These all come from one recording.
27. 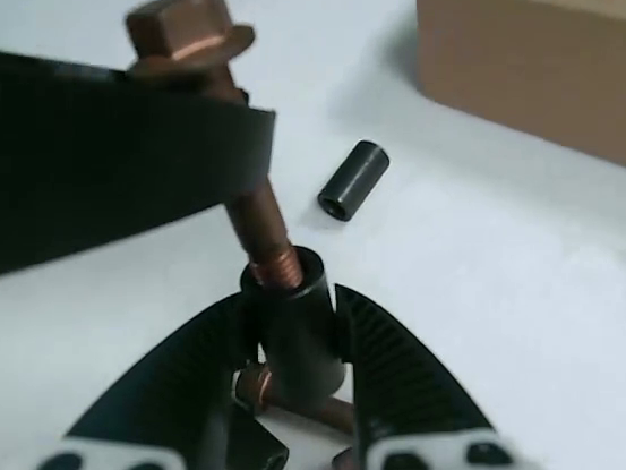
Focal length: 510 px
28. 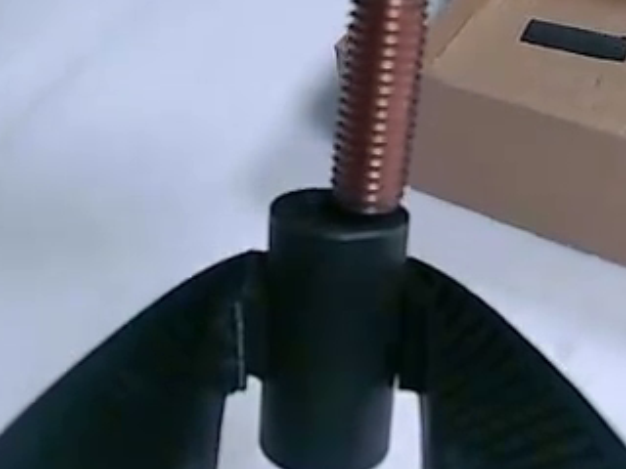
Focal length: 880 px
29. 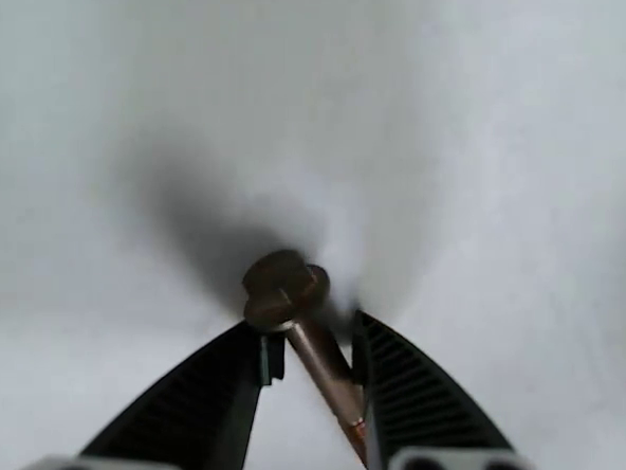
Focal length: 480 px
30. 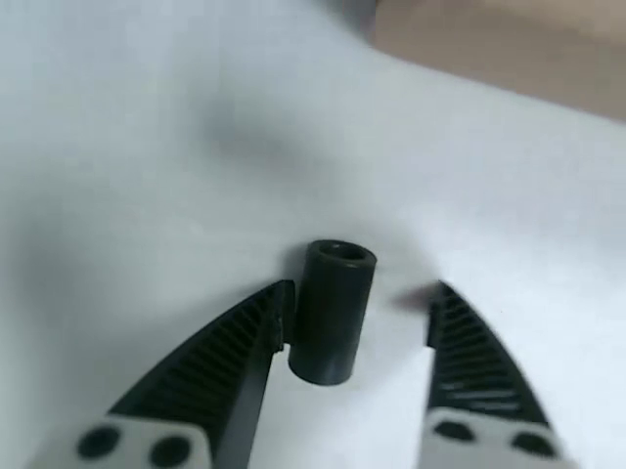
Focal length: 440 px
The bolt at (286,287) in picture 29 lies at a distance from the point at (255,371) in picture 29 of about 2.3 centimeters.
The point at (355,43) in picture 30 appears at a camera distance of 10.9 centimeters.
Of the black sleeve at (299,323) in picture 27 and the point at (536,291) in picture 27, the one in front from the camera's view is the black sleeve at (299,323) in picture 27.
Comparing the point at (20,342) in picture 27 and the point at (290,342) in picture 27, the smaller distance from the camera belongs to the point at (290,342) in picture 27.
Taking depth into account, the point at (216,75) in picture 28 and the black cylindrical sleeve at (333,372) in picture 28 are 32.3 centimeters apart.
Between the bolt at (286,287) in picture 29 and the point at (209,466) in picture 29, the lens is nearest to the point at (209,466) in picture 29.
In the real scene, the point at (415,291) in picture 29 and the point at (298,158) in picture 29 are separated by 4.3 centimeters, point to point.
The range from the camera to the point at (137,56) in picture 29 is 9.2 centimeters.
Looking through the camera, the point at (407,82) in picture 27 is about 27.8 centimeters away.
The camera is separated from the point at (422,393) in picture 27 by 9.3 centimeters.
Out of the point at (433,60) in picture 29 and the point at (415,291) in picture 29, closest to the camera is the point at (433,60) in picture 29.
